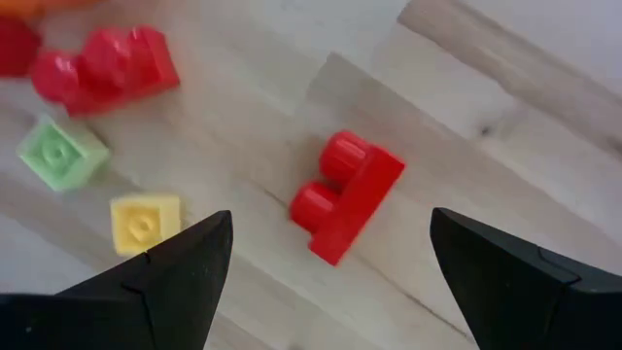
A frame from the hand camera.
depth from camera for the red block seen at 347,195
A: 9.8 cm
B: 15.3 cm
B: 15.3 cm
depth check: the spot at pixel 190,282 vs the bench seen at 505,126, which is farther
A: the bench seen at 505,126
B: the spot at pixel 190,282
A: the bench seen at 505,126
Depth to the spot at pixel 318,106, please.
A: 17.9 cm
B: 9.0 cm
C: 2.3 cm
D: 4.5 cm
A: 17.9 cm
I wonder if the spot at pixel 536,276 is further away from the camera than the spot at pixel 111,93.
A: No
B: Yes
A: No
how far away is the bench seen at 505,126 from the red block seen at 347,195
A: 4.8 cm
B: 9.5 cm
B: 9.5 cm
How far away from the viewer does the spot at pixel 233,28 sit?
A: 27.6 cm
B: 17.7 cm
B: 17.7 cm
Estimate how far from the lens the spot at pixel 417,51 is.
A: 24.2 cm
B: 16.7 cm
B: 16.7 cm
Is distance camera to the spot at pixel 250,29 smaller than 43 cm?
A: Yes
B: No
A: Yes
